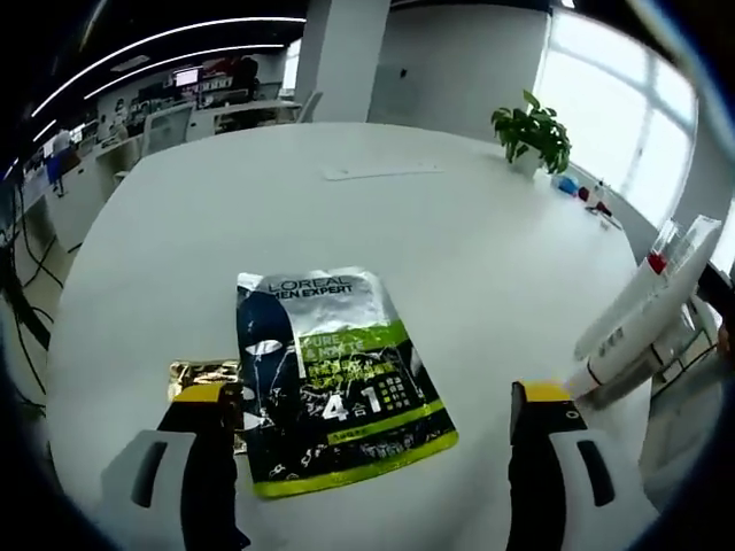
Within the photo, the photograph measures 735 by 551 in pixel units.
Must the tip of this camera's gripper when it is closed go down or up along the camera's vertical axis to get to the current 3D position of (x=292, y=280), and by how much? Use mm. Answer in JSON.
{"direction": "up", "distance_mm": 46}

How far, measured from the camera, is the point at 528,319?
0.659 feet

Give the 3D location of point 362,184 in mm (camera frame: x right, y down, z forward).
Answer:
(-17, -142, 360)

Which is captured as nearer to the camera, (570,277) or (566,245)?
(570,277)

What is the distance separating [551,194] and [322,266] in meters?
0.87

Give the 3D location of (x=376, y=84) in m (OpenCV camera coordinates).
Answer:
(0.045, -2.851, 2.812)

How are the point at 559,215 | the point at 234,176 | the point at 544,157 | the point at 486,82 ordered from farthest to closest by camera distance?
the point at 486,82 > the point at 544,157 > the point at 559,215 > the point at 234,176

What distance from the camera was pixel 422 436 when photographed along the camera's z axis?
0.384 ft

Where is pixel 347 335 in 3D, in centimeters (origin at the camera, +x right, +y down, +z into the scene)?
(-1.7, 4.1, 16.1)

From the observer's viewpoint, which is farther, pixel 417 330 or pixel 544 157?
pixel 544 157

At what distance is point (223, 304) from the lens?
0.16m

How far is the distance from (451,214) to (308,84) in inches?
114.71

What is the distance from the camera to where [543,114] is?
64.2 cm

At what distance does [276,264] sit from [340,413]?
13.8 cm

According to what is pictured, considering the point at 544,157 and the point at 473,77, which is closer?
the point at 544,157

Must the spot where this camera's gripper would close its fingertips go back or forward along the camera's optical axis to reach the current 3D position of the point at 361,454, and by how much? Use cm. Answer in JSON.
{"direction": "back", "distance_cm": 1.8}

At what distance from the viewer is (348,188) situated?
1.114ft

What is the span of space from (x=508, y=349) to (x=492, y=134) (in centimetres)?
269.5

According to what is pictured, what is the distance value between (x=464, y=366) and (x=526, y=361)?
63mm

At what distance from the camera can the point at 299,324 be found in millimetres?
160

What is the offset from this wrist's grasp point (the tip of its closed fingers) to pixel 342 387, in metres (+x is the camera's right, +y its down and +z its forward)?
(-0.015, 0.016, 0.009)

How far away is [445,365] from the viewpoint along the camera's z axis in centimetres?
15.7

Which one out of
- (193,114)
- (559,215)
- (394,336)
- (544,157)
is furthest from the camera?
(193,114)

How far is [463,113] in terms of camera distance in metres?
2.17

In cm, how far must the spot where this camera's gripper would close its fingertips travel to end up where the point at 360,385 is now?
2.1

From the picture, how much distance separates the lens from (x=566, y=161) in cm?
70.8

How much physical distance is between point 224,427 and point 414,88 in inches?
137.80
